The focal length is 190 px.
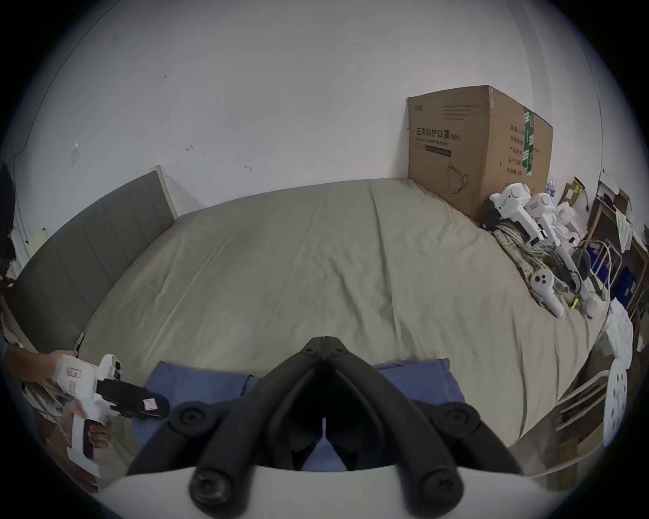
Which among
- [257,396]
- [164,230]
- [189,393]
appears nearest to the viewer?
[257,396]

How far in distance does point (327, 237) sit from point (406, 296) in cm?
27.6

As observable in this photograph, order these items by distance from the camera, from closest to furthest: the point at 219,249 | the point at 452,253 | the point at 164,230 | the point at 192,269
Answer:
the point at 452,253
the point at 192,269
the point at 219,249
the point at 164,230

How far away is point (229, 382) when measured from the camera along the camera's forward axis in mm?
208

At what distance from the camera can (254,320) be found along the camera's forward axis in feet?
1.06

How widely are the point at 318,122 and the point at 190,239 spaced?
2.743ft

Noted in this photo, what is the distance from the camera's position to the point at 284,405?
0.06 meters

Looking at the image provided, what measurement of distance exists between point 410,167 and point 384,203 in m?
0.53

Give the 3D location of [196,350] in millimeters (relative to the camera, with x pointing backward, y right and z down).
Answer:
(-271, -230, 163)

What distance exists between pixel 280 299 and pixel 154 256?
67.5cm

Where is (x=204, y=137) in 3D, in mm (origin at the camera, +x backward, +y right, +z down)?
(-792, -669, -682)

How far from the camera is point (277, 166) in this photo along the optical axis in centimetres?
95.8

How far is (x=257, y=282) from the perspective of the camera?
408 mm

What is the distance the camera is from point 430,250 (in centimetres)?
43.4

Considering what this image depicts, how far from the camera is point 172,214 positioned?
3.161 feet

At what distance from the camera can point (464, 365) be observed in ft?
0.68

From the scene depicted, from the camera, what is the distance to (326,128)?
86.0 centimetres

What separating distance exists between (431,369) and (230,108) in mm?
1251

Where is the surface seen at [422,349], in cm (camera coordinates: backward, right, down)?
(-24.4, 14.7, 13.4)

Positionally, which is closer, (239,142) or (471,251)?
(471,251)

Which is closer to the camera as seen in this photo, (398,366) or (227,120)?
(398,366)

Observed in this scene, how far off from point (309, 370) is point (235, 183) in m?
1.15

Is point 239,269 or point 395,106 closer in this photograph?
point 239,269
